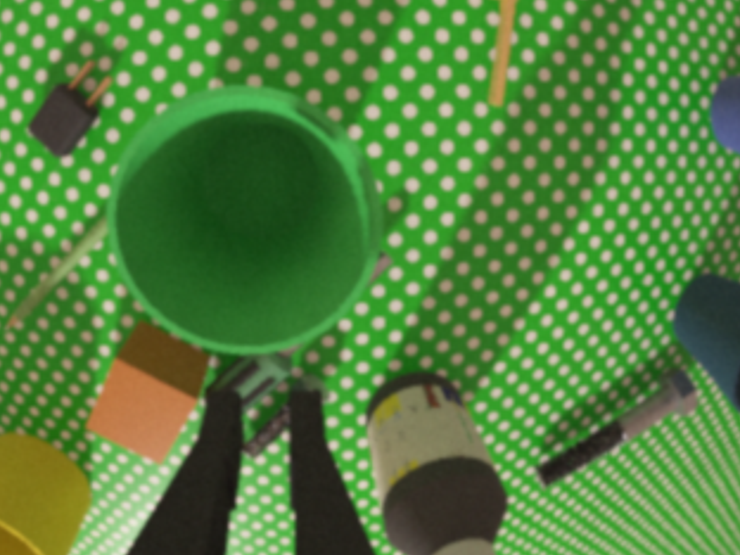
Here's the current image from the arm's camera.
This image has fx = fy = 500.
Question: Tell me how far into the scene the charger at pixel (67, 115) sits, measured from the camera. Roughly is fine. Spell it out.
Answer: Nineteen centimetres.

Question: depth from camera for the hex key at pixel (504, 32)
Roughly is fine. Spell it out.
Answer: Twenty-two centimetres.

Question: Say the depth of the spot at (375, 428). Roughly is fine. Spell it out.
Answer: Twenty-six centimetres.

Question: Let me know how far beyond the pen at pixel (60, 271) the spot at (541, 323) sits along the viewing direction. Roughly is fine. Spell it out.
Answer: Six centimetres.

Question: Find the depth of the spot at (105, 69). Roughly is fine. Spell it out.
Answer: Twenty centimetres.

